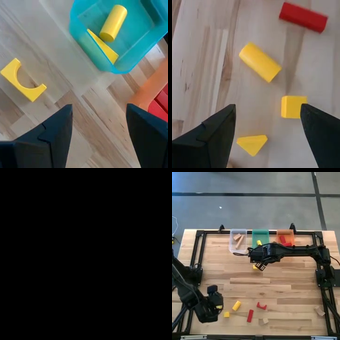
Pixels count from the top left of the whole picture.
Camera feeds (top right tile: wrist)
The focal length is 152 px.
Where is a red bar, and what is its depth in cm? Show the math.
Location: (303, 17)
Opposite edges: (281, 9), (325, 25)
Apparent span = √((325 - 281)² + (25 - 9)²) = 47 px
Physical span ≈ 7.5 cm
Distance = focal length × physical span / apparent span = 152 × 7.5 / 47 = 24.3 cm
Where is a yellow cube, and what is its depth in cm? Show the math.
Location: (294, 107)
Opposite edges: (293, 118), (294, 95)
Apparent span = √((294 - 293)² + (118 - 95)²) = 23 px
Physical span ≈ 3.0 cm
Distance = focal length × physical span / apparent span = 152 × 3.0 / 23 = 19.8 cm
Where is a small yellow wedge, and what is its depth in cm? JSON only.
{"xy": [252, 144], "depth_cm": 19.4}
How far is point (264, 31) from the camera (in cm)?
24.8
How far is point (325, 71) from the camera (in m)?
0.24
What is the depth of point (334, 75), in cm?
24.1
